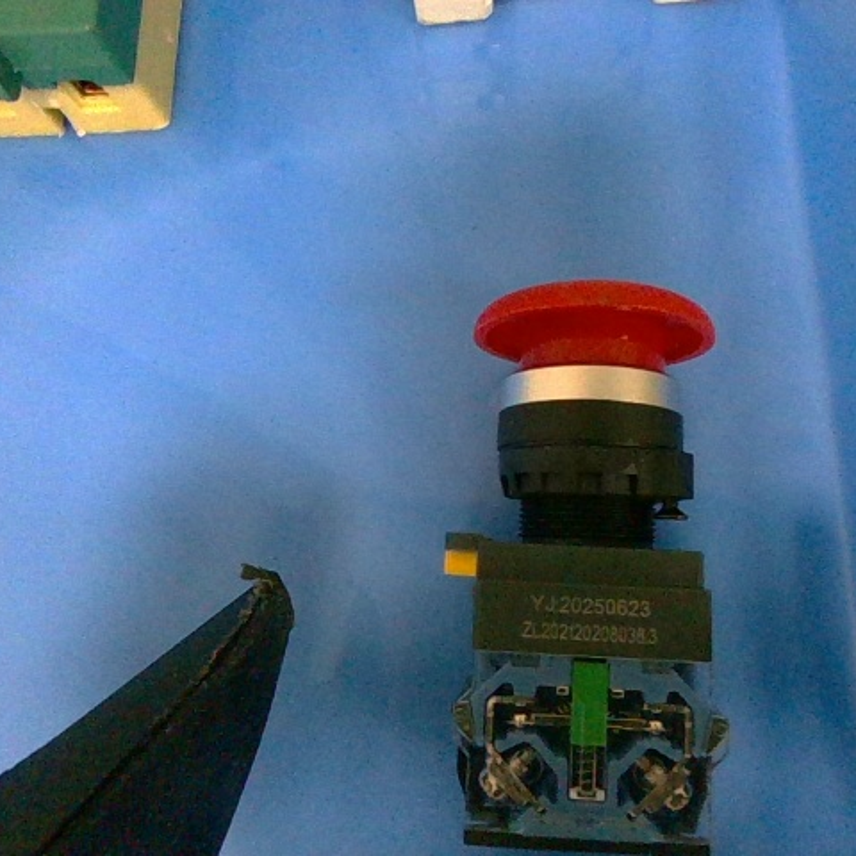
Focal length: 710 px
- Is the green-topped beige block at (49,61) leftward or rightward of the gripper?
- left
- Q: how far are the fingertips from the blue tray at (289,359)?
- 74 millimetres
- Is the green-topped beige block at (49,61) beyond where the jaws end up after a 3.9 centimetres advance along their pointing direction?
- yes
